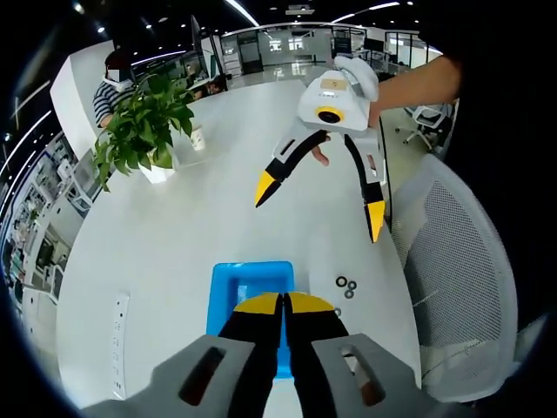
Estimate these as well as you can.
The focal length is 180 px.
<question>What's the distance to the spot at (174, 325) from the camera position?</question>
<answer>241 mm</answer>
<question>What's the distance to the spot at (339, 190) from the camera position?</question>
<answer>401 mm</answer>
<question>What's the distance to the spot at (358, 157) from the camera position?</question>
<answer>198 mm</answer>
